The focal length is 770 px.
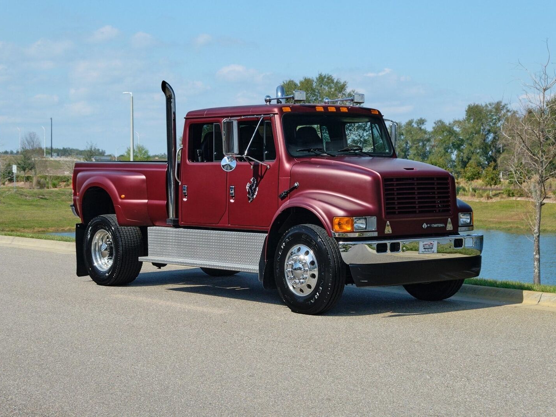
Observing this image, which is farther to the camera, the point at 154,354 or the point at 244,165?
the point at 244,165

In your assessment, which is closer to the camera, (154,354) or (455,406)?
(455,406)

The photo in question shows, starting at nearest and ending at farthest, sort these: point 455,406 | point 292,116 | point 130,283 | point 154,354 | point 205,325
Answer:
point 455,406 → point 154,354 → point 205,325 → point 292,116 → point 130,283

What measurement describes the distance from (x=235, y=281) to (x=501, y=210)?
41271mm

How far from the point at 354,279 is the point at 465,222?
1.83 m

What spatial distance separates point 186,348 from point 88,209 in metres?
5.82

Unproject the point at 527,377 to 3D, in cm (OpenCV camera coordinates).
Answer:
(192, 130, 592)

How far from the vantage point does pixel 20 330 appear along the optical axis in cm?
787

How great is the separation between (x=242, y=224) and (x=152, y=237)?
184 cm

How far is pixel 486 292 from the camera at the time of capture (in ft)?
32.5

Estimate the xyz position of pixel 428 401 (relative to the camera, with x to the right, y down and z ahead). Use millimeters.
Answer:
(1035, 1322, 5266)

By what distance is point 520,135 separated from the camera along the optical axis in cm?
1977

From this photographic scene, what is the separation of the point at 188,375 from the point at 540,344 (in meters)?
3.30

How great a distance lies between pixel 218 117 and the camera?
33.6 feet

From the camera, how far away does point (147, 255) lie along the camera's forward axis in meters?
11.4

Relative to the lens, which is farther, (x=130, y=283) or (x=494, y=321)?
(x=130, y=283)

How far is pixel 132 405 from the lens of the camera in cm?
522

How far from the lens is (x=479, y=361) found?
642 cm

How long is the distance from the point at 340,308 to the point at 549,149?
1241cm

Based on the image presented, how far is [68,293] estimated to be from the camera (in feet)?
34.6

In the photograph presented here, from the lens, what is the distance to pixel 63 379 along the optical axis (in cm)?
592

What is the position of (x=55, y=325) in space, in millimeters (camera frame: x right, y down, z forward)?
(-2358, 1239, 8139)

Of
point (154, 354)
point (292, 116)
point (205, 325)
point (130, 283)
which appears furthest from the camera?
point (130, 283)
